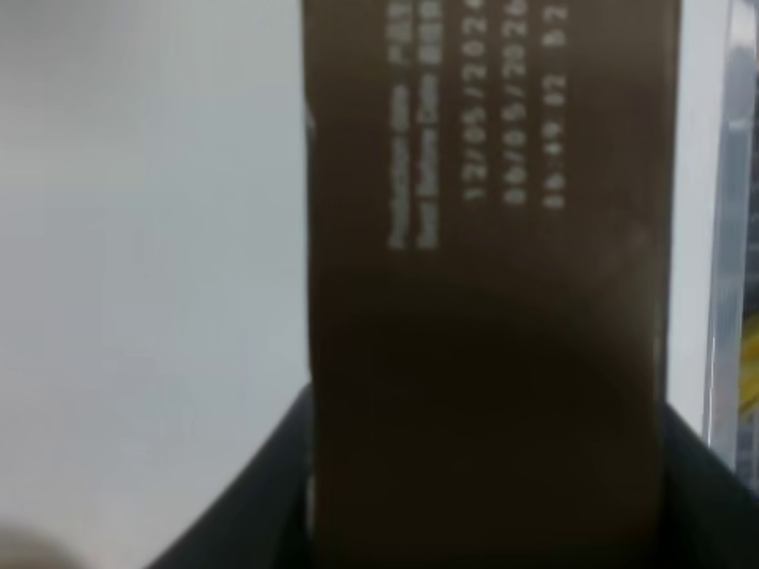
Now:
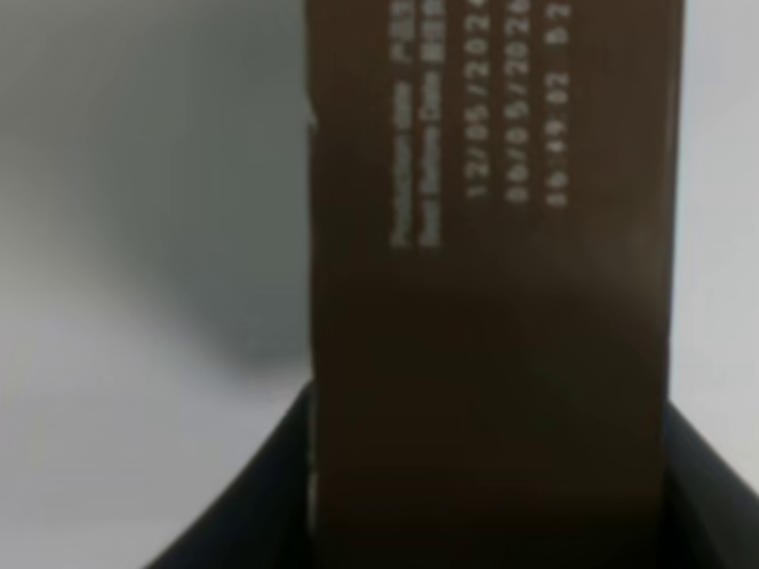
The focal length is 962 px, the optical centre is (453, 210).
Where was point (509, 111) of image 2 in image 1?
moved
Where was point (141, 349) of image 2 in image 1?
[229, 65]
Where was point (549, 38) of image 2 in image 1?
moved
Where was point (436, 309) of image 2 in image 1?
moved
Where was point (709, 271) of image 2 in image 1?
hidden
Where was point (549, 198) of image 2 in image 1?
moved
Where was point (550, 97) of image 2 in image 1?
moved
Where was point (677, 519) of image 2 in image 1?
on the gripper
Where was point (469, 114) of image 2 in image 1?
moved
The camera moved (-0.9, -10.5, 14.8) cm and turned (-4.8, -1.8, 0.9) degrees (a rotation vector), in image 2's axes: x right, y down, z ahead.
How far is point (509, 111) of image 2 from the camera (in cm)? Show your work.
In image 1: it moved, so can't triangulate
Depth by eye ≈ 8.0 cm
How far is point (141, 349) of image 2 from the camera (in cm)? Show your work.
In image 1: (229, 65)
Lens distortion: small
Corrected for the turn = (229, 65) rotated by (4.8, 1.8, -0.9) degrees = (254, -14)
Disparity in y = -14 - 349 = -363 px
Pixels from centre = -14 - 210 = -224 px
Depth = (focal length * move down - pixels from centre * move ahead) / disparity = (962 * (-10.5) - (-224) * 14.8) / (-363) = (-10101 - (-3315.2)) / (-363) = -6785.8 / (-363) = 18.7 cm
